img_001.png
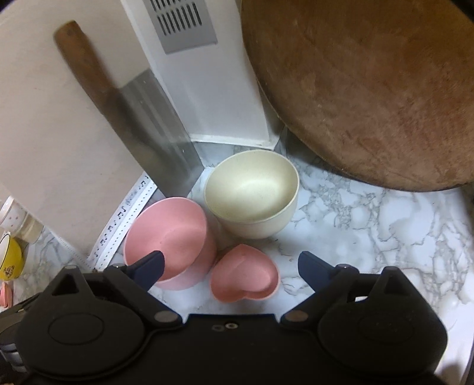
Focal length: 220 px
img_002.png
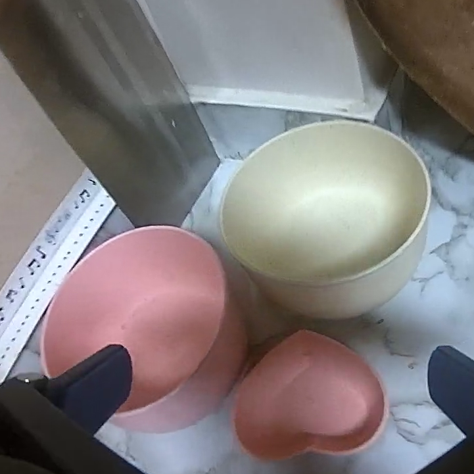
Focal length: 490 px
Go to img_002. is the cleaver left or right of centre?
left
